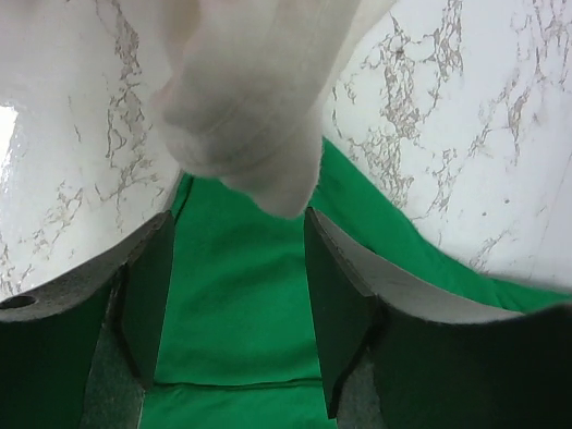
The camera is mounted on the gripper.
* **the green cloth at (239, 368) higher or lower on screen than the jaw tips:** lower
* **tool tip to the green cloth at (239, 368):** 0.134 meters
